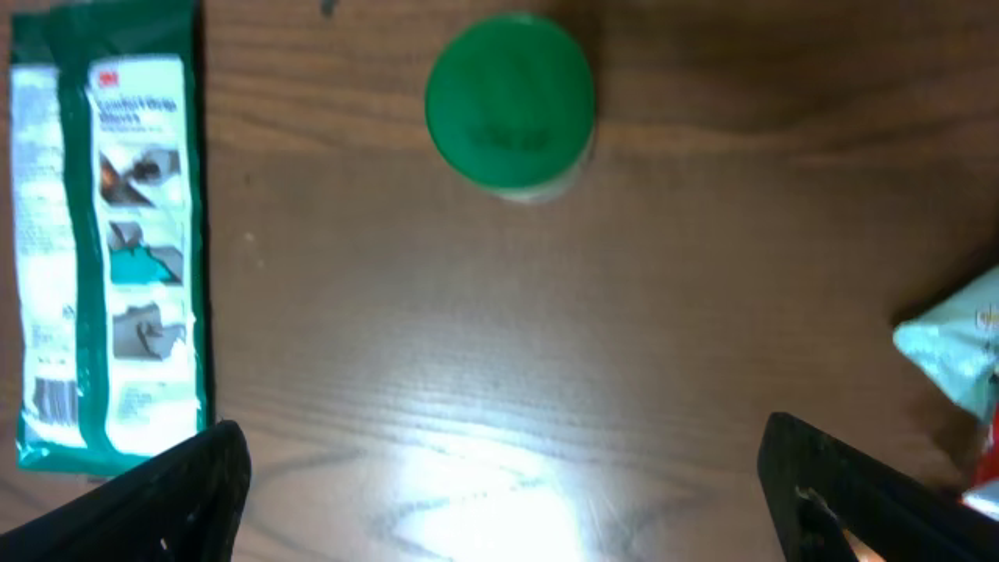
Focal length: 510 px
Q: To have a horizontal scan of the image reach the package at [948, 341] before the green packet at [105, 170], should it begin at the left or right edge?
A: right
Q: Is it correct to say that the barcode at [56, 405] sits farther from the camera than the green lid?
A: yes
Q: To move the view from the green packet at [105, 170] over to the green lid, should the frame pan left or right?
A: right
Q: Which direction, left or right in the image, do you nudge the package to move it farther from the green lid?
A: right
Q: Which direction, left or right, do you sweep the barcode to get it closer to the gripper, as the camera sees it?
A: right
